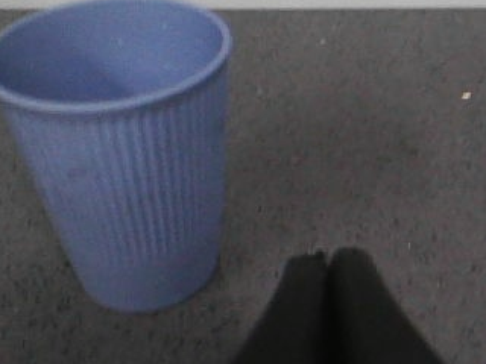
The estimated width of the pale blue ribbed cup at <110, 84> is 69 millimetres.
